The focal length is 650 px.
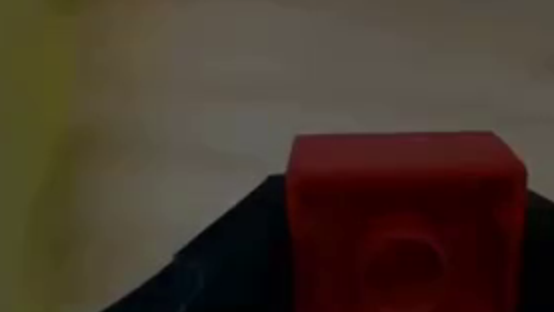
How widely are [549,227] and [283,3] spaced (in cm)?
14.5

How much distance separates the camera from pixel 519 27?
0.646 ft

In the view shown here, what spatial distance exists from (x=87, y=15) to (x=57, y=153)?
0.049 metres

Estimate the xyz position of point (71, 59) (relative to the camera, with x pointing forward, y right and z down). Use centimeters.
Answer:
(23.0, -7.1, -3.4)

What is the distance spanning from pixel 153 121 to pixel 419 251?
0.527 ft

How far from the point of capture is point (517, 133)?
205 mm

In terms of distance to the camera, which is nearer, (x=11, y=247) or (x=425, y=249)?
(x=425, y=249)

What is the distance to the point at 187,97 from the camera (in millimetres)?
227

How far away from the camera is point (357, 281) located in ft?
0.287

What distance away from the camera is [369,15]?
0.206m

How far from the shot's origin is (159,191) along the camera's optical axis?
23.8 centimetres

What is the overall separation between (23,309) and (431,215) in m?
0.182

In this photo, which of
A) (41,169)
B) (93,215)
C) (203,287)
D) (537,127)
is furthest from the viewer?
(93,215)

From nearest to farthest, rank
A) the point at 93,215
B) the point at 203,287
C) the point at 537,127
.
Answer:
the point at 203,287, the point at 537,127, the point at 93,215

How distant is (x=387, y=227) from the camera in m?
0.085

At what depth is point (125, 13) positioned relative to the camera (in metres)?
0.224

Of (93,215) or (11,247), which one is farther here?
(93,215)

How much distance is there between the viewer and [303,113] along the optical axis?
219 millimetres

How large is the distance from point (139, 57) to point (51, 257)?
78 mm

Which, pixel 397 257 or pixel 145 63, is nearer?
pixel 397 257

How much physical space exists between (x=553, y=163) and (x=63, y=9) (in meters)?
0.170

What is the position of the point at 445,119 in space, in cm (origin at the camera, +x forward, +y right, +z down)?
(20.9, 5.5, -1.2)

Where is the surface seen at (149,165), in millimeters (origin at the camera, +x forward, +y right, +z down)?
(236, -44, 3)
